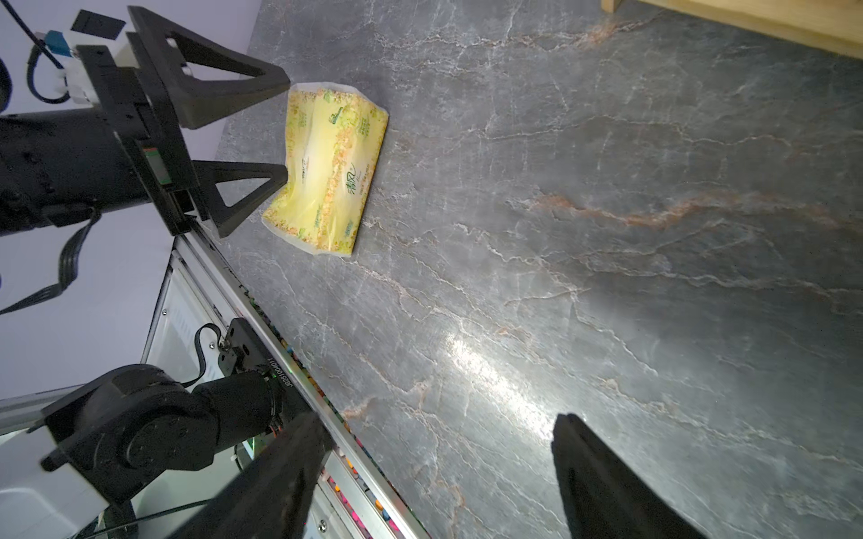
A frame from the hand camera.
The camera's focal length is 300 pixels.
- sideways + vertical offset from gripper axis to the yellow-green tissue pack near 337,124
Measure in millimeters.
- left 83 millimeters, then up 73 millimeters
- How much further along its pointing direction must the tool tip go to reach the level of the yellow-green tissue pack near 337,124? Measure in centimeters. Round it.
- 20 centimeters
